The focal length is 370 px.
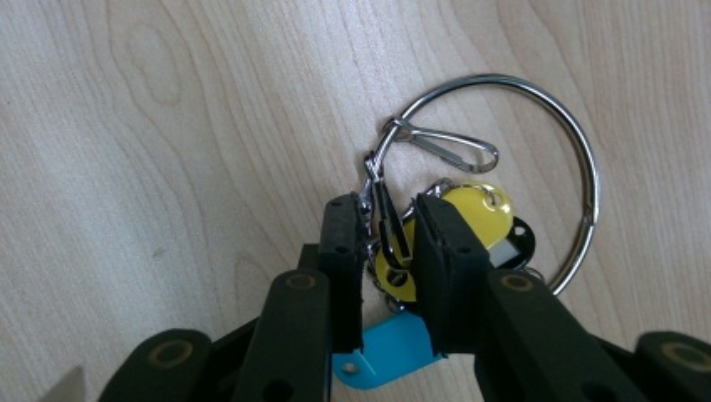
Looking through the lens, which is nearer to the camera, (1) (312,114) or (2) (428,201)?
(2) (428,201)

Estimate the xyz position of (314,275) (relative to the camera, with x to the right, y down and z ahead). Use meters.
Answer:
(-0.008, 0.015, 0.072)

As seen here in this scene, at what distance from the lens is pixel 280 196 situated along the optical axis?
0.119m

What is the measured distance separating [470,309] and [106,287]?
0.372 feet

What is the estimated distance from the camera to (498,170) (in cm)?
12.5

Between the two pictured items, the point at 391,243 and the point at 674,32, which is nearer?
the point at 391,243

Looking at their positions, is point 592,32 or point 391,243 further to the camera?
point 592,32

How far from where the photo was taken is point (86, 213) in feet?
0.373

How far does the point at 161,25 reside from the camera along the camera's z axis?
108 millimetres

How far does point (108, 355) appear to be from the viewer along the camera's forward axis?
12.1 cm

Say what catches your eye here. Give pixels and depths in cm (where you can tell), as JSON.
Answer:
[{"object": "snap hook", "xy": [445, 146], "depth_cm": 12.3}, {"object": "big ring", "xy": [579, 180]}, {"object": "blue tag", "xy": [381, 355], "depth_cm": 12.2}, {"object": "yellow tags", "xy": [478, 205], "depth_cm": 9.6}]

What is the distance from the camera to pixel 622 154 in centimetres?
12.8

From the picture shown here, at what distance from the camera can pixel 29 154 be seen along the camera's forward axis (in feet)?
0.359

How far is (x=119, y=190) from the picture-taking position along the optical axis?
0.114 meters

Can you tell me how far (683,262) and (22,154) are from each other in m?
0.230

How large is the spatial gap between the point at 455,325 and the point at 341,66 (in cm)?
8.3

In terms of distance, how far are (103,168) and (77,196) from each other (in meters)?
0.012

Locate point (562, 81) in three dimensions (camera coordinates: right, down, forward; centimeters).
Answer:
(7.0, -4.0, 12.2)
